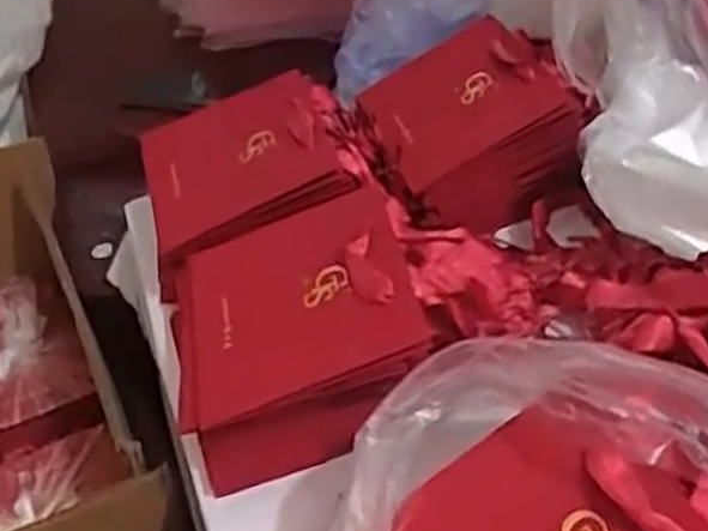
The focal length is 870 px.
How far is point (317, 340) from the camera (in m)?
0.499
